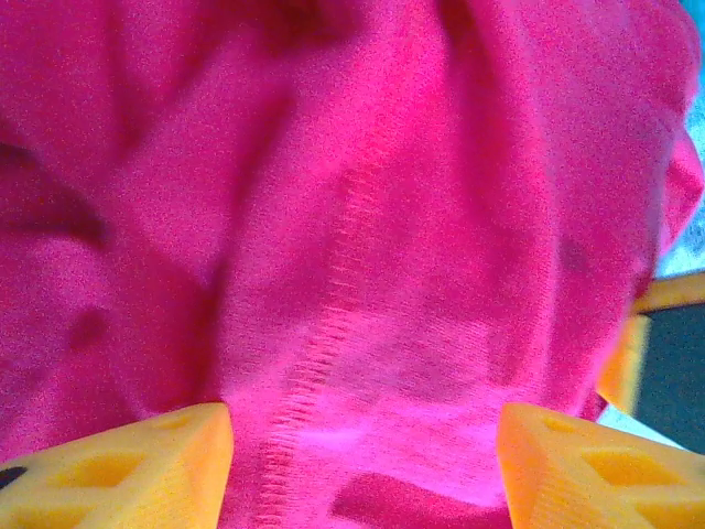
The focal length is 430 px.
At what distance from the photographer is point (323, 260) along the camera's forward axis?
9.7 centimetres

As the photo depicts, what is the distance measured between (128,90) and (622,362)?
16.5cm

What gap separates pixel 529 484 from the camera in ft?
0.256

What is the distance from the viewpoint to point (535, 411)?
0.084m

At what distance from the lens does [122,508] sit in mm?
55

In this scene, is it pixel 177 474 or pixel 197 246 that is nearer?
pixel 177 474

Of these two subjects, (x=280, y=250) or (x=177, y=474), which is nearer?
(x=177, y=474)

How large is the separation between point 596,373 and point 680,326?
3.0cm

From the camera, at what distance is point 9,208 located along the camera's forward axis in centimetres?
9.4

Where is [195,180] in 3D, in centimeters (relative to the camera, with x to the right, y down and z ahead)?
(-3.4, -1.8, 9.1)

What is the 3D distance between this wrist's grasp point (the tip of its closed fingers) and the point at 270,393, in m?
0.022

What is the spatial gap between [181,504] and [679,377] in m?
0.143

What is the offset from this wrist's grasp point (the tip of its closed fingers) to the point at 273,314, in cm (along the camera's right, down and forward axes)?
(-2.0, -2.4, 0.2)

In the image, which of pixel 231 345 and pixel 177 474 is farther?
pixel 231 345

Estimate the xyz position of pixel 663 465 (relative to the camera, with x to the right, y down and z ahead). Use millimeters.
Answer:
(47, 30, 65)

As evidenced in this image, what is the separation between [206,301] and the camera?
9.5 centimetres

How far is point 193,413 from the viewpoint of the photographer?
83 mm

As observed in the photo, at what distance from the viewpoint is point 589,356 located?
14.9cm

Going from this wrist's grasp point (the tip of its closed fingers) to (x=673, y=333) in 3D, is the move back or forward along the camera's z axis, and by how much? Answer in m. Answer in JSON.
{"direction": "forward", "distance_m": 0.041}

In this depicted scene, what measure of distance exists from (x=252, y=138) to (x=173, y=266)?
0.107 ft

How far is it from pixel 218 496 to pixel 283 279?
4.6 cm

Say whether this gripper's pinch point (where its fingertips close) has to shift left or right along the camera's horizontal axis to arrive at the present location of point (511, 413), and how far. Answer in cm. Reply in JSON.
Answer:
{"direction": "right", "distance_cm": 2.9}

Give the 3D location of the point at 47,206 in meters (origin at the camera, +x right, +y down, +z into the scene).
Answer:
(-0.070, -0.013, 0.097)

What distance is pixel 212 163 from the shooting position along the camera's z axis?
92 millimetres

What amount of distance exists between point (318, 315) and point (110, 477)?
0.158ft
